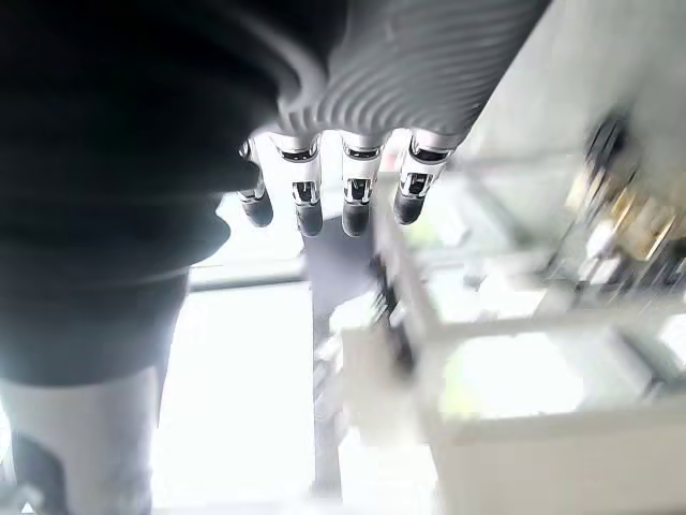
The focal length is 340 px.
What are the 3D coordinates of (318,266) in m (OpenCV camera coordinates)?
(-0.026, -0.024, 0.991)

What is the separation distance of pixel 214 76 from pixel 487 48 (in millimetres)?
54

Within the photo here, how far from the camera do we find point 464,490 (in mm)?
321

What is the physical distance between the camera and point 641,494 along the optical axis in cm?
31.8

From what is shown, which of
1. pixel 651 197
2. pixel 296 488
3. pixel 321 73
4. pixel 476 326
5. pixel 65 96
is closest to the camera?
pixel 65 96

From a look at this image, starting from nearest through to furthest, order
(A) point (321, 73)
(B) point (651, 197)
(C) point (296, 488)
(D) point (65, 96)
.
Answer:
(D) point (65, 96)
(A) point (321, 73)
(B) point (651, 197)
(C) point (296, 488)

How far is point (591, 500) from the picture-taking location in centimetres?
31.7

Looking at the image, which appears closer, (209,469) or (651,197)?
(651,197)

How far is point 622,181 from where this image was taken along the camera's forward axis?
0.941 metres

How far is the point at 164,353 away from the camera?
6.4cm

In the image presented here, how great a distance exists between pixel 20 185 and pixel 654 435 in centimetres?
53.4

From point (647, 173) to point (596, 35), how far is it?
495 mm

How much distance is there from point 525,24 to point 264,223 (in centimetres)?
13.4

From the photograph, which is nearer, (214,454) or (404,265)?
(404,265)

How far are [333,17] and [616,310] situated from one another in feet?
2.254

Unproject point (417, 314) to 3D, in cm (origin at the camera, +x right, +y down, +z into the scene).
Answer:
(14.4, 6.4, 54.1)

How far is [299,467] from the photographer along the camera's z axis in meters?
1.190

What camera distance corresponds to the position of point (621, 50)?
0.930 m

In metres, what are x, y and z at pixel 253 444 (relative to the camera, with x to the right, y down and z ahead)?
(-0.278, 0.637, 1.275)

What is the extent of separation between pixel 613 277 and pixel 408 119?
3.720 feet

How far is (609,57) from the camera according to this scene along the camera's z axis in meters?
0.974

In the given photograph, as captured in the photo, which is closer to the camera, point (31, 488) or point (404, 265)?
point (31, 488)

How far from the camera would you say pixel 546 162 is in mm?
1050
